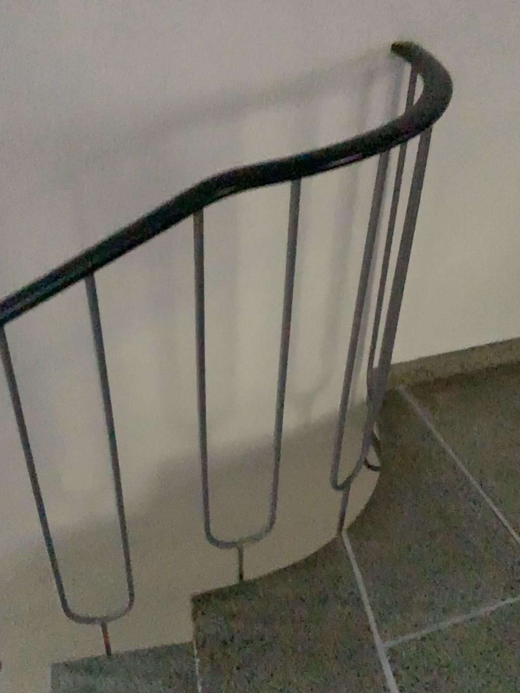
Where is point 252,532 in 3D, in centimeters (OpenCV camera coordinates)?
(-2, 55, 208)

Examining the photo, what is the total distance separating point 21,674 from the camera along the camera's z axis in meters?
2.20

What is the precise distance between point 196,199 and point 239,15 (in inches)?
19.7

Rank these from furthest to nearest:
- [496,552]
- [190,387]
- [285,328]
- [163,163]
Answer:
[190,387] > [496,552] > [163,163] > [285,328]

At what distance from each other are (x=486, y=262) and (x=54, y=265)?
1.10m

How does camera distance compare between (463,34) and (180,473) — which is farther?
(180,473)

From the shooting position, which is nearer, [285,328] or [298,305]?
[285,328]

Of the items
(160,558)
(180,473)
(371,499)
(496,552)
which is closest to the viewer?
(496,552)

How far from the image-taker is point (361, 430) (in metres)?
1.82

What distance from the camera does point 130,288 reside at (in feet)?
5.15

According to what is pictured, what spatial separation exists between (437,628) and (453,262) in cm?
90

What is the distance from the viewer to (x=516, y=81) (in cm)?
157

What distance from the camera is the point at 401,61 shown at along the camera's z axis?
1.39m

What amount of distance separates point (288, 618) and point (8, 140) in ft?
3.50

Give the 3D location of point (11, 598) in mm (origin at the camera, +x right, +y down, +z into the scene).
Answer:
(-714, 726, 2020)

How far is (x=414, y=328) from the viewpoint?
1912 mm

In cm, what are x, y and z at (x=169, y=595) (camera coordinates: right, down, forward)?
(-29, 79, 223)

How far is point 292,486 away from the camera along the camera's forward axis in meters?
2.15

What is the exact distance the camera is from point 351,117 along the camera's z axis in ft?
4.80

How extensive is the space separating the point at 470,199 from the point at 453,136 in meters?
0.18

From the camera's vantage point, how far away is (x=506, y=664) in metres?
1.35

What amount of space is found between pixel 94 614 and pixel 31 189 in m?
1.26

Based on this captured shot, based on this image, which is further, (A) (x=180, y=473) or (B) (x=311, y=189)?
(A) (x=180, y=473)
